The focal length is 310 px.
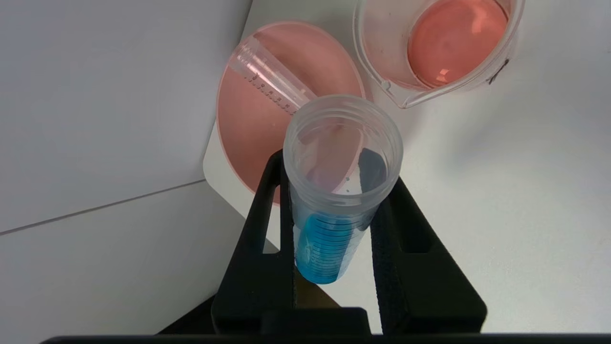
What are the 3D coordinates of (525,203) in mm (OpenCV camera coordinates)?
(175, 26, 240)

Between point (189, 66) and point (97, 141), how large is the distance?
0.115 m

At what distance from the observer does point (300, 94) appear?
0.270 metres

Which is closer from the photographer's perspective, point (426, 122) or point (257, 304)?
point (257, 304)

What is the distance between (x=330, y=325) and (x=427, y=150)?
0.243 meters

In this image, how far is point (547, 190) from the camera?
23.0cm

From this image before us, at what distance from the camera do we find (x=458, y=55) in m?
0.241

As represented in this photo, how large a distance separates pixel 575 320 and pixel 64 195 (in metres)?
0.453

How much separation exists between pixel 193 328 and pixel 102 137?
0.582 m

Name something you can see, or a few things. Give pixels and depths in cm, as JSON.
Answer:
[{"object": "smooth pink bowl", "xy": [248, 124], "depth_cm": 31.2}, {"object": "empty graduated tube", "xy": [269, 79], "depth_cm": 25.2}]

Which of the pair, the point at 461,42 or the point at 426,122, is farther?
the point at 426,122

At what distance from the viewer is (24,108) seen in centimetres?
22.9

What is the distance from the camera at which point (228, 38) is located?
0.341 metres

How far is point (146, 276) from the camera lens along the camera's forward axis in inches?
18.83

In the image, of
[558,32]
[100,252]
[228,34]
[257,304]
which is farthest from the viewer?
[100,252]

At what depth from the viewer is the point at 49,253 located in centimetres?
31.6

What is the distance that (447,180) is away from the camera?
0.883 feet

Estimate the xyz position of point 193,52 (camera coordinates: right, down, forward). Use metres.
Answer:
(-0.112, -0.120, 0.316)
